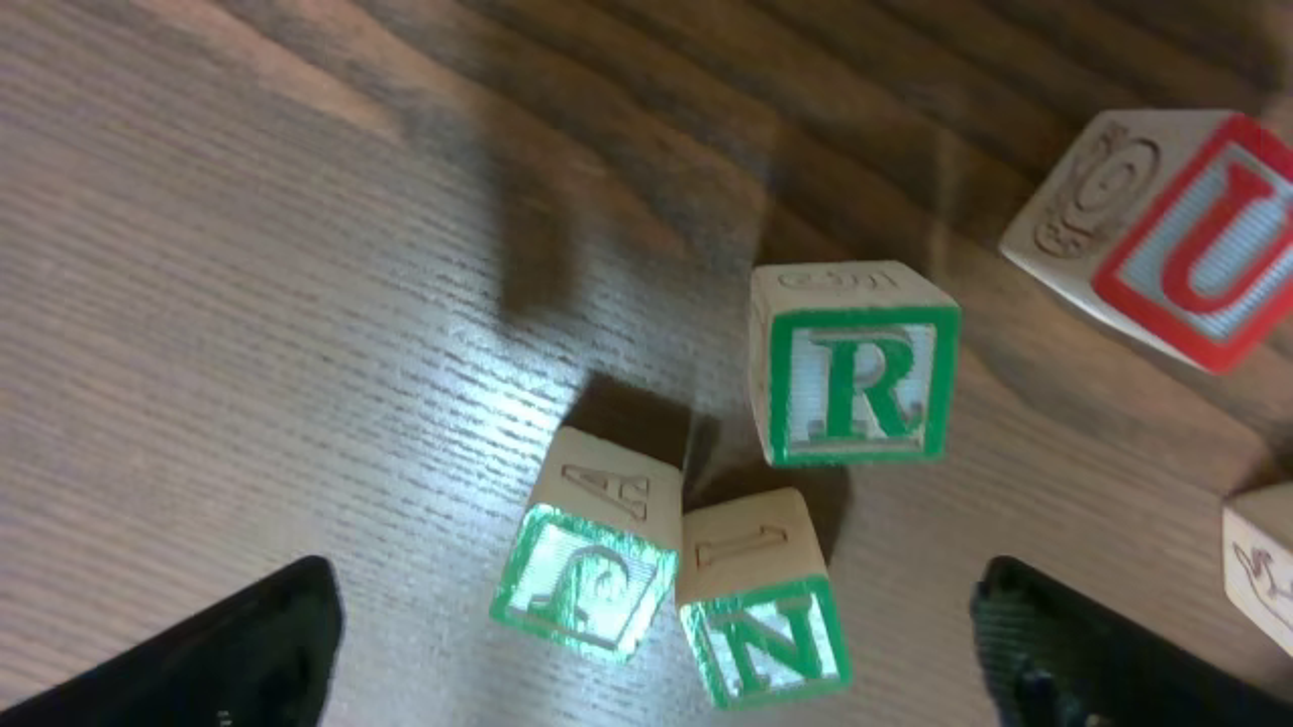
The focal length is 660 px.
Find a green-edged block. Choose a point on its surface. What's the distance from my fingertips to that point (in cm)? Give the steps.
Where the fingertips would meet: pixel (644, 596), depth: about 9.5 cm
Green-edged block: pixel (586, 584), depth: about 12.4 cm
Forward = object depth - fingertip depth = 12.4 - 9.5 = 2.9 cm
Right of the fingertips: about -1.1 cm
Down from the fingertips: about 0.8 cm
Straight-line distance = sqrt(forward^2 + right^2 + down^2) = sqrt(2.9^2 + (-1.1)^2 + 0.8^2) = 3.2 cm
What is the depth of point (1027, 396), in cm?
13.9
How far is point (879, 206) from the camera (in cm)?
12.7
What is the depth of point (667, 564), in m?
0.122
